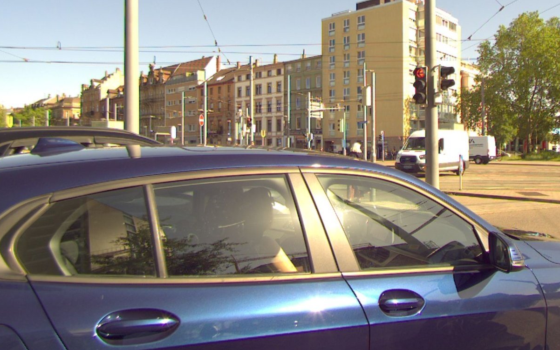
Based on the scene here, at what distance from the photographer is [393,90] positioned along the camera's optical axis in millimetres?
67010

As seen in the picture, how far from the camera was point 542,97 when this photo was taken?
70.8 m

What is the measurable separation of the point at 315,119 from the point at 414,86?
69492 mm

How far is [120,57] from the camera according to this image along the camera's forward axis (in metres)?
8.53

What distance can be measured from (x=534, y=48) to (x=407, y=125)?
19.6 metres

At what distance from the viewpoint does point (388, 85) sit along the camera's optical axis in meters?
67.6

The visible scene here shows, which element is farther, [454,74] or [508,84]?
[454,74]

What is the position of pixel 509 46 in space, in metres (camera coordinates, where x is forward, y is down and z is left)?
(61.65, -17.24, -32.31)

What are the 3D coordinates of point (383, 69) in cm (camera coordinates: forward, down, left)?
(6813, -1535, -1578)

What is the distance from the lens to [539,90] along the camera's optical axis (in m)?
63.1

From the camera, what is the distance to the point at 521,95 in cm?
6433

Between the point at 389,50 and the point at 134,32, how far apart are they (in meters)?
63.5

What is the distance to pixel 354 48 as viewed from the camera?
236ft

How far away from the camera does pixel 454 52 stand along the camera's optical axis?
75.6 m

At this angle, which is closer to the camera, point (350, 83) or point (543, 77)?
point (543, 77)

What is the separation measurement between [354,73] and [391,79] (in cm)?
714

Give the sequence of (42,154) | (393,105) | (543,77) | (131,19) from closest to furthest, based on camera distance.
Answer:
(42,154) < (131,19) < (543,77) < (393,105)

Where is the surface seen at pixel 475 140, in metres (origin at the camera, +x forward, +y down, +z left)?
(44.23, -3.17, -19.39)

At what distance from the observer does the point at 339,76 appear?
74016 millimetres

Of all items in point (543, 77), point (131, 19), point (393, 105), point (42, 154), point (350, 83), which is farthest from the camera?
point (350, 83)

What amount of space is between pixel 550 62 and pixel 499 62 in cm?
843

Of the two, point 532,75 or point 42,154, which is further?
point 532,75

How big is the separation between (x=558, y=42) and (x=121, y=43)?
6167 cm
